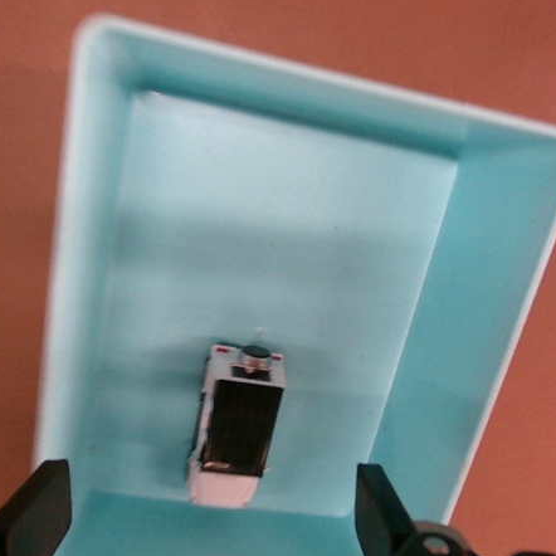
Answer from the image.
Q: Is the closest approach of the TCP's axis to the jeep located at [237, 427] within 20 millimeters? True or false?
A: false
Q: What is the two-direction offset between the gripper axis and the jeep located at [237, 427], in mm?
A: right 4, then down 39
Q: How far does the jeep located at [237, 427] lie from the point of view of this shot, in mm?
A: 310
